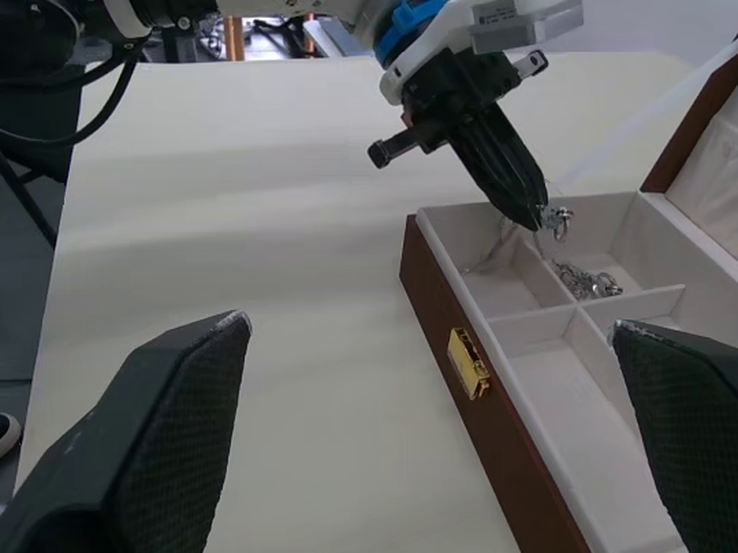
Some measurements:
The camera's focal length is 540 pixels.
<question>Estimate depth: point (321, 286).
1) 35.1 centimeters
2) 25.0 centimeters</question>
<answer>1) 35.1 centimeters</answer>
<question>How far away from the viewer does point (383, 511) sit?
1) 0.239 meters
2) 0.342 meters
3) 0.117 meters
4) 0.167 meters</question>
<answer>1) 0.239 meters</answer>
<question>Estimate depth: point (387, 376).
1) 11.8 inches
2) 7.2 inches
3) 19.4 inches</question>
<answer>1) 11.8 inches</answer>
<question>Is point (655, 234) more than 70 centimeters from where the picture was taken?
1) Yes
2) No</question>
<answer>2) No</answer>
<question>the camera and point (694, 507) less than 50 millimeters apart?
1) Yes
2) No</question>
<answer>2) No</answer>
